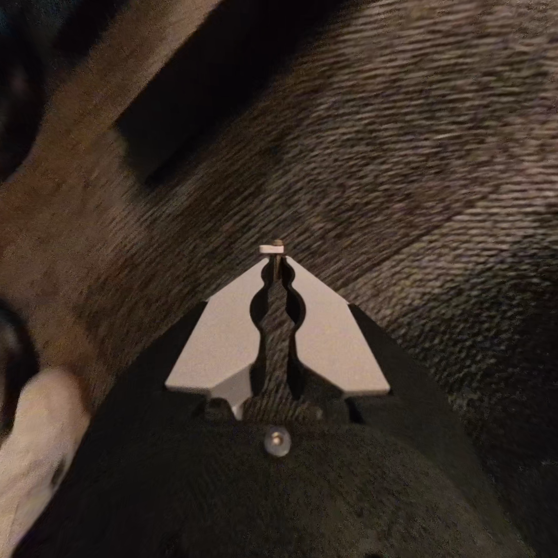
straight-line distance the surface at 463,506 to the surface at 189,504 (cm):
4.8
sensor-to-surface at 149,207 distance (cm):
29.2
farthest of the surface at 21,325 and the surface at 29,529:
surface at 21,325
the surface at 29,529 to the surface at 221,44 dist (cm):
58.7
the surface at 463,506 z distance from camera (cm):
4.1
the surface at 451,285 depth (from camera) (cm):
21.6
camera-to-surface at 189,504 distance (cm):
4.1
